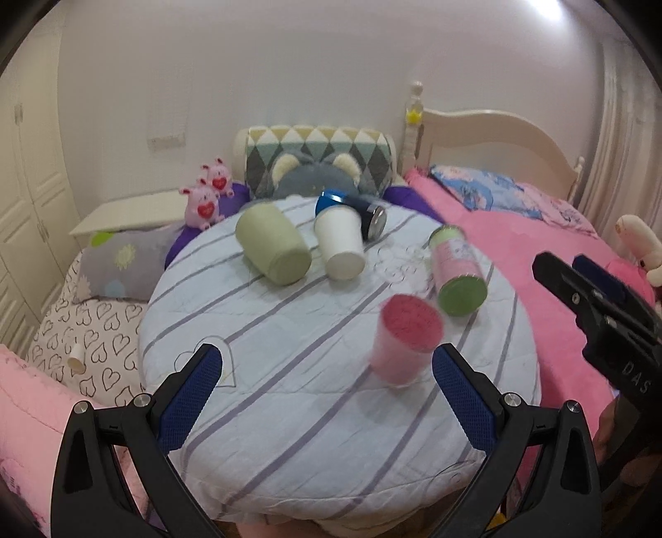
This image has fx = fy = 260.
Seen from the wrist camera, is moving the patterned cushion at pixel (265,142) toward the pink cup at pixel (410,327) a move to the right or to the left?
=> Right
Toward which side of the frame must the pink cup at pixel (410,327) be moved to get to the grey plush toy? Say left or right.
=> Left
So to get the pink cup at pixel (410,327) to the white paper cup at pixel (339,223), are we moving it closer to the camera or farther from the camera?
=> Farther
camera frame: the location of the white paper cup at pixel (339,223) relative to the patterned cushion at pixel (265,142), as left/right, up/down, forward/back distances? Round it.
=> 11 in to the right; 20 in down; 26 in back
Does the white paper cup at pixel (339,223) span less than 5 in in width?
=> Yep
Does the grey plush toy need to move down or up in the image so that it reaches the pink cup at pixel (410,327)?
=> Down
